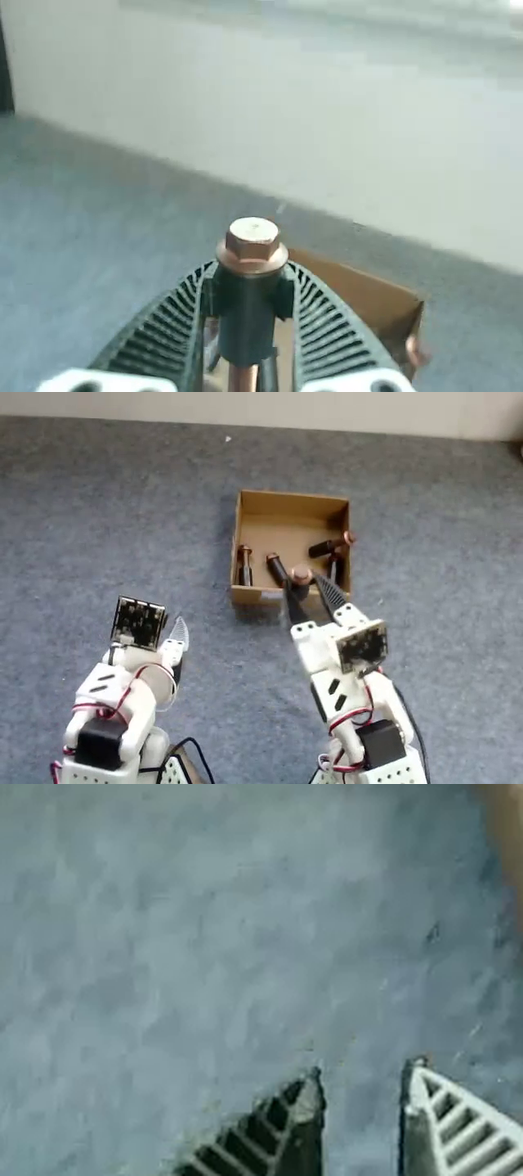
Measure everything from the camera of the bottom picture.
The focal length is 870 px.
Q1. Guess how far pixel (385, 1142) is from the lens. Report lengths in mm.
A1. 218 millimeters

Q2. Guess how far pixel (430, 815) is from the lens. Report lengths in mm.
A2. 272 millimeters

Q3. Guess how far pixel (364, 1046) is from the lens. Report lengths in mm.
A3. 233 millimeters

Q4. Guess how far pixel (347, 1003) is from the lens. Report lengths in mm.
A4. 241 millimeters

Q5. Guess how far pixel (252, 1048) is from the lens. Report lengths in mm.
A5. 239 millimeters

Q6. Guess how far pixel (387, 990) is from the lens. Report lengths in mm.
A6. 241 millimeters

